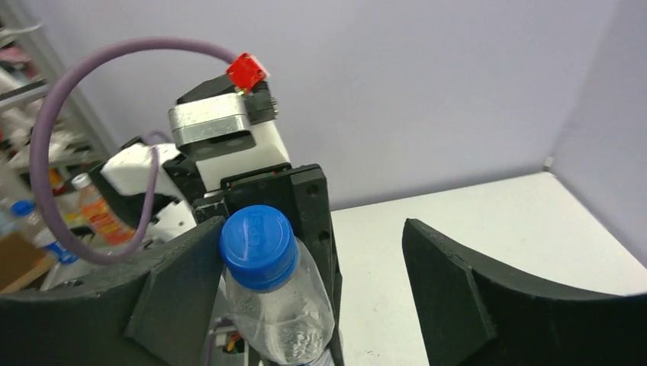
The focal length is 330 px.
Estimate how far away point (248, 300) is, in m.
0.153
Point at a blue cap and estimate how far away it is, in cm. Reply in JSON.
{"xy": [259, 252], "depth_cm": 12.9}
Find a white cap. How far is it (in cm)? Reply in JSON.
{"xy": [77, 181], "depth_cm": 77.1}
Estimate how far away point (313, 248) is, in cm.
21.8
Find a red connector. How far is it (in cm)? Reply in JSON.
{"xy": [246, 72], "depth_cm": 19.4}
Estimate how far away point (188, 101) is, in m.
0.190
